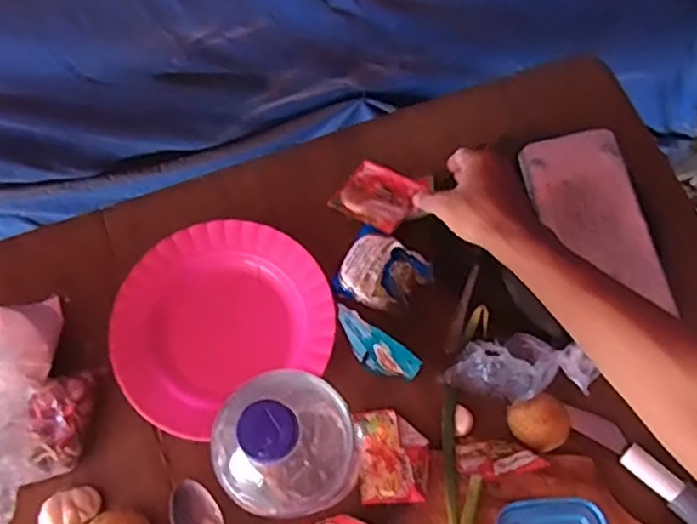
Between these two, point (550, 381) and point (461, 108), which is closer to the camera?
point (550, 381)

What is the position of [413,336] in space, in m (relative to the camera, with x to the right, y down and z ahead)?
(0.066, 0.076, 0.663)

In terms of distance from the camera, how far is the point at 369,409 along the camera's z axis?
63.5 centimetres

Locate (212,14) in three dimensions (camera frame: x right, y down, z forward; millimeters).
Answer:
(-171, -311, 817)

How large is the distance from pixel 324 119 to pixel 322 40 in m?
0.182

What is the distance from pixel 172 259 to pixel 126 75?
1.040 ft

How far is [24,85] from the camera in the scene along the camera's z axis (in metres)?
0.799

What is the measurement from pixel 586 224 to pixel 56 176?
2.449 feet

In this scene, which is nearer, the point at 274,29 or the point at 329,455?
the point at 329,455

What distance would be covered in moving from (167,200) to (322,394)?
16.04 inches

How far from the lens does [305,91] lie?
101.8 centimetres

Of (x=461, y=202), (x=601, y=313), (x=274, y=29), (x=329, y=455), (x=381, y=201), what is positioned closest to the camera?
(x=329, y=455)

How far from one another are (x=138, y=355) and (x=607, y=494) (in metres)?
0.464

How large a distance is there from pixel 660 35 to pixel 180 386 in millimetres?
1083

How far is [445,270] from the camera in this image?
67.9cm

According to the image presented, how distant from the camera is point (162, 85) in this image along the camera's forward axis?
0.901m

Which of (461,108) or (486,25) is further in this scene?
(486,25)

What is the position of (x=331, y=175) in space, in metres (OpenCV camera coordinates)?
(-0.020, -0.097, 0.728)

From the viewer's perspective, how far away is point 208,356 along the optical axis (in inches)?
25.91

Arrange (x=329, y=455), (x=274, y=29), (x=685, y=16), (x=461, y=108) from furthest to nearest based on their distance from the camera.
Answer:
1. (x=685, y=16)
2. (x=274, y=29)
3. (x=461, y=108)
4. (x=329, y=455)

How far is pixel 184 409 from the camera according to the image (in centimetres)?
63.0

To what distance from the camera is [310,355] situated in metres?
0.641

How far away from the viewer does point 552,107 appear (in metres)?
0.777
